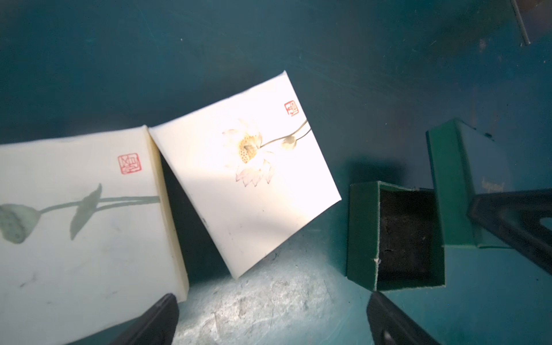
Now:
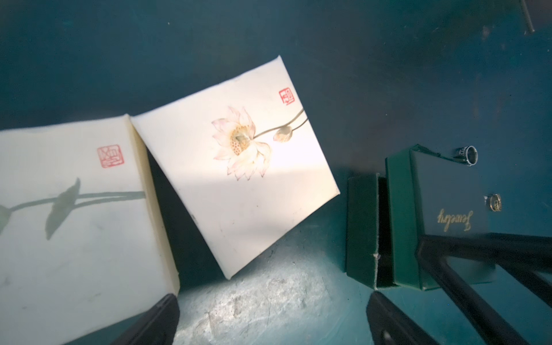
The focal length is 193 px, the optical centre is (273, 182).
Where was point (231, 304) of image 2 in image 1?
[236, 304]
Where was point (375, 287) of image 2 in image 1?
[375, 290]
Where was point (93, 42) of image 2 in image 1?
[112, 57]
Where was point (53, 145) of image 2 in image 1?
[79, 153]
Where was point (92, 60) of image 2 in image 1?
[111, 74]
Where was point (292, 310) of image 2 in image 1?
[294, 312]
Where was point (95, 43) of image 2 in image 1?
[114, 58]
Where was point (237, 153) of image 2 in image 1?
[245, 161]
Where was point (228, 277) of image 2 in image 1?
[236, 278]
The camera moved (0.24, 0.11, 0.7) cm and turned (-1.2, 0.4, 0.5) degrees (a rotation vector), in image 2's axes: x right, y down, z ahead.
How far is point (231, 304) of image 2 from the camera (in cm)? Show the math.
Same point in image 1: (236, 304)
Lens distortion: small, but non-square pixels can throw off triangulation
Depth: about 13.6 cm
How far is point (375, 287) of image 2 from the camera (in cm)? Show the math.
Same point in image 1: (375, 290)
Lens distortion: small, but non-square pixels can throw off triangulation
Depth: about 14.2 cm
